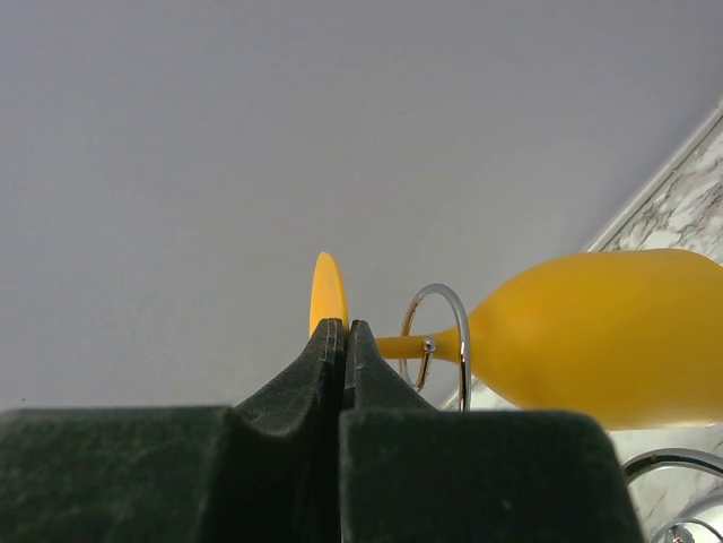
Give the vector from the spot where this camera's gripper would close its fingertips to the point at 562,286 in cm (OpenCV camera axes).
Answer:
(8.2, -1.5, 2.1)

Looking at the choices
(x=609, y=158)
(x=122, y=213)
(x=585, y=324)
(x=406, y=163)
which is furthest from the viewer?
(x=609, y=158)

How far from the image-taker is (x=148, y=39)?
0.299m

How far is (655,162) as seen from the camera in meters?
0.470

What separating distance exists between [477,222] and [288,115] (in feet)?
0.722

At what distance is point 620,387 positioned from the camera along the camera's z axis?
161mm

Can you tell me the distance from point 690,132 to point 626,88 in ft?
0.342

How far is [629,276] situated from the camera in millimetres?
171

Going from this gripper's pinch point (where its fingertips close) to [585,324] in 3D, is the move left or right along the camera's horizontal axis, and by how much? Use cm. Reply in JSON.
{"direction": "right", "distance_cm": 8.7}

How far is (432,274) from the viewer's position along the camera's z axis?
484 millimetres

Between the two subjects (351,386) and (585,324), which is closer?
(351,386)

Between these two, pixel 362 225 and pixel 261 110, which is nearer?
pixel 261 110

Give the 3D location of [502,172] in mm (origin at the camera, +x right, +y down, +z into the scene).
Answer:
(134, -100, 432)

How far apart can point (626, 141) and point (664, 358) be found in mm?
368

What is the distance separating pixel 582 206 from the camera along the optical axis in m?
0.482

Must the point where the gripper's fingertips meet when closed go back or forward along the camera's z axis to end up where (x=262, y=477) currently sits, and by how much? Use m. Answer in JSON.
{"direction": "back", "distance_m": 0.105}

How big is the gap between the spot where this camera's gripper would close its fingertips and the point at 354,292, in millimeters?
321

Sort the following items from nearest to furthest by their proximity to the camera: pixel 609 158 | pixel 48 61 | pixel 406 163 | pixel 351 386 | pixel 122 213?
1. pixel 351 386
2. pixel 48 61
3. pixel 122 213
4. pixel 406 163
5. pixel 609 158

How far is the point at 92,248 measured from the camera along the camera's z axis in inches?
14.49

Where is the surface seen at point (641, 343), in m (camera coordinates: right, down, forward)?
(0.101, 0.025, 0.160)

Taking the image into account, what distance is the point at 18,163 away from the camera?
0.319 metres

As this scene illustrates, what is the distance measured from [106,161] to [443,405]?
51.4 cm

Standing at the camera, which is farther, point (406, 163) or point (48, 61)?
point (406, 163)

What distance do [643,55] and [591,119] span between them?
0.216 ft

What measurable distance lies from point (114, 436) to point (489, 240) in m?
0.473

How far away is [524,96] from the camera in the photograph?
39.3 cm

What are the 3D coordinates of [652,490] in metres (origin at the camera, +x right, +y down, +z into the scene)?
(0.252, 0.189, 0.383)
